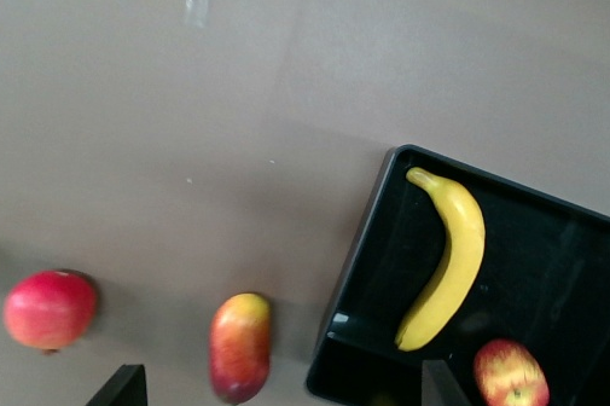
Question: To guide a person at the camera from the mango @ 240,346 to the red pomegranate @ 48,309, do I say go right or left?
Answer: left

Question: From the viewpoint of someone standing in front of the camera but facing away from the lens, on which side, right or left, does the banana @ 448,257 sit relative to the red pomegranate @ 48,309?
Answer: right

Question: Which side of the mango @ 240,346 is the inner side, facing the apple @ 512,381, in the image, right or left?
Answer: right

